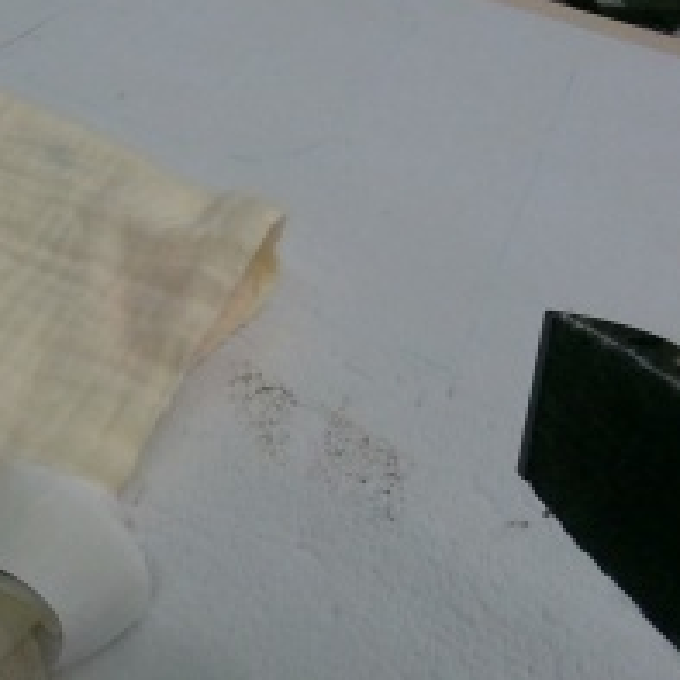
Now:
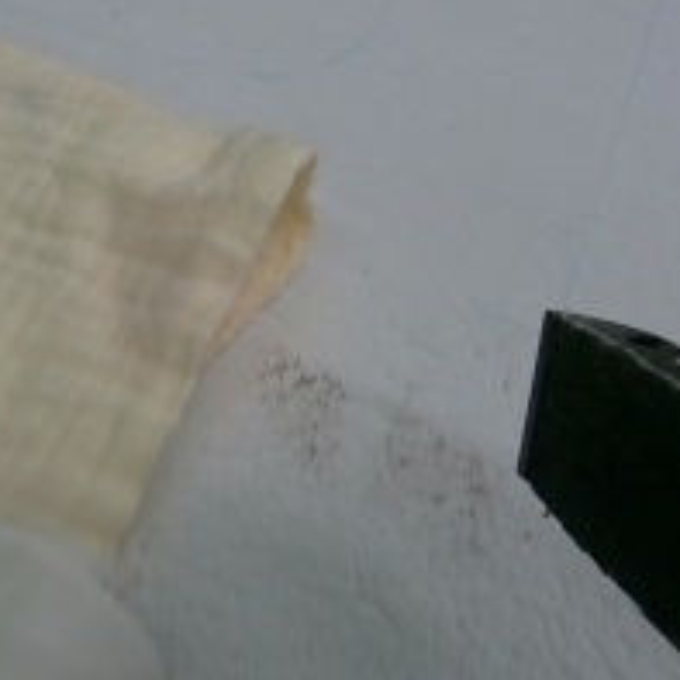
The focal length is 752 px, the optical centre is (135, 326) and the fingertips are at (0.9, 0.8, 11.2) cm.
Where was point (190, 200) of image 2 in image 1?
[186, 241]
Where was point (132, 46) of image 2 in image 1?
[141, 121]
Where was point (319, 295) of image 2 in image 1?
[278, 326]
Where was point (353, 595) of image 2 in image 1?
[295, 543]
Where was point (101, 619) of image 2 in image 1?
[108, 535]
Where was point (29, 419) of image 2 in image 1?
[51, 394]
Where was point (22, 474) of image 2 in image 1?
[46, 433]
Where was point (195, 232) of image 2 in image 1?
[189, 265]
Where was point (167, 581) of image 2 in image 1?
[153, 525]
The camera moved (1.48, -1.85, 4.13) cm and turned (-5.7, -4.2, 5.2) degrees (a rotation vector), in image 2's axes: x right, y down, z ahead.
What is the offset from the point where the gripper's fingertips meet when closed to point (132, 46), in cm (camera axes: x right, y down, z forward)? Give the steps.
Same point in image 1: (141, 121)
Lens distortion: small
Corrected for the turn = (141, 121) rotated by (5.7, 4.2, -5.2) degrees = (175, 35)
Shift in x = 175 - 132 = 43 px
Pixels from centre = 175 - 135 = 40 px
Depth = (focal length · move right - pixels from centre · move ahead) / shift = (752 · 1.48 - 40 · 4.13) / 43 = (1112.96 - 165.2) / 43 = 947.76 / 43 = 22.0 cm
Right of the camera = (x - centre x) · depth / focal length = (132 - 135) · 22.0 / 752 = -0.1 cm
Down from the camera = (y - centre y) · depth / focal length = (46 - 326) · 22.0 / 752 = -8.2 cm
Offset = (right, down, depth) - fingertips = (-0.1, -8.2, 22.0) - (0.9, 0.8, 11.2) = (-1.0, -9.0, 10.8) cm
Would closing now pinch that exact spot? no
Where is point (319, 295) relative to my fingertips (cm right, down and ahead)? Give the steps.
Same point in image 1: (278, 326)
Lens distortion: small
Corrected for the turn = (278, 326) rotated by (5.7, 4.2, -5.2) degrees = (333, 235)
Shift in y = 235 - 295 = -60 px
Pixels from centre = 235 - 326 = -91 px
Depth = (focal length · move down - pixels from centre · move ahead) / shift = (752 · (-1.85) - (-91) · 4.13) / (-60) = (-1391.2 - (-375.83)) / (-60) = -1015.37 / (-60) = 16.9 cm
Right of the camera = (x - centre x) · depth / focal length = (319 - 135) · 16.9 / 752 = 4.1 cm
Down from the camera = (y - centre y) · depth / focal length = (295 - 326) · 16.9 / 752 = -0.7 cm
Offset = (right, down, depth) - fingertips = (4.1, -0.7, 16.9) - (0.9, 0.8, 11.2) = (3.2, -1.5, 5.7) cm
Would closing now pinch that exact spot? no
